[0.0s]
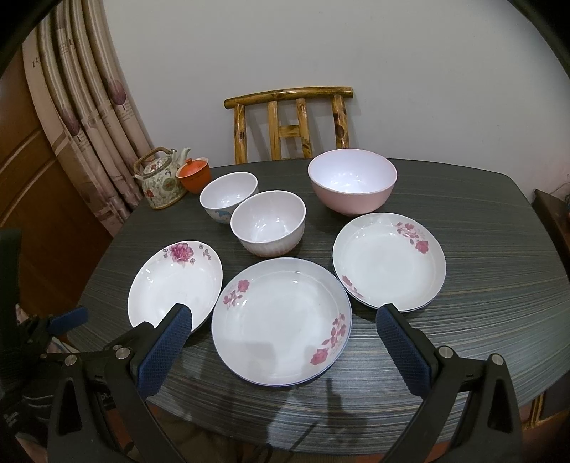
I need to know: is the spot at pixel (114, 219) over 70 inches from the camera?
No
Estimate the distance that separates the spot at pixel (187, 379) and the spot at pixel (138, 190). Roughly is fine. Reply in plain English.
roughly 36 inches
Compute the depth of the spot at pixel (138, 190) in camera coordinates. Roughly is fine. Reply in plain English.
About 33 inches.
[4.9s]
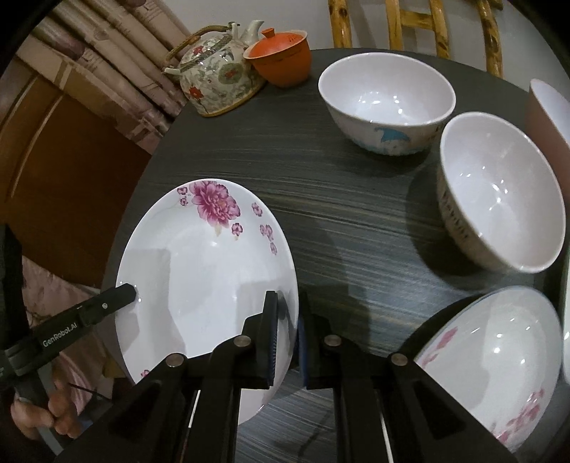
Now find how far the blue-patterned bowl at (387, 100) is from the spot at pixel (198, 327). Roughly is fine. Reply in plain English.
Estimated: 11 inches.
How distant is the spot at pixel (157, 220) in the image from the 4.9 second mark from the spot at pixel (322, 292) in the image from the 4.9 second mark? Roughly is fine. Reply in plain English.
Straight line: 6 inches.
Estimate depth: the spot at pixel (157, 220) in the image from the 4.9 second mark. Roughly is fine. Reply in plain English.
It's 7 inches away.
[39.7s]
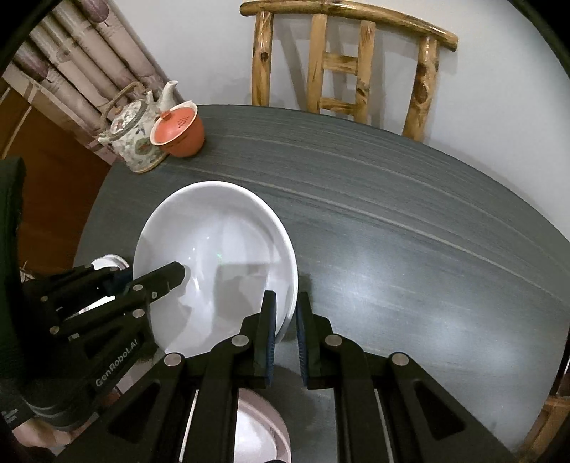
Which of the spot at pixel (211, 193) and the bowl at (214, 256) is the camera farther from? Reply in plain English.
My answer is the bowl at (214, 256).
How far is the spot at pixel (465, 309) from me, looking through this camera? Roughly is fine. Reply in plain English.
The depth is 8 inches.
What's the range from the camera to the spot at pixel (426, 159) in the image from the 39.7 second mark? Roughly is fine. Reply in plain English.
Somewhere near 10 inches.
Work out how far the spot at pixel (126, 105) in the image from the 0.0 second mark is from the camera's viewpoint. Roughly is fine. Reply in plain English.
About 25 inches.
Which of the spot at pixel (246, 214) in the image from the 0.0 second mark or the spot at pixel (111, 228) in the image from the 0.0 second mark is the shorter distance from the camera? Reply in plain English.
Should be the spot at pixel (246, 214) in the image from the 0.0 second mark.
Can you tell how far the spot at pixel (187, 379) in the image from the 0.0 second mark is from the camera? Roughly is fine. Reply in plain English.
9 inches or so.
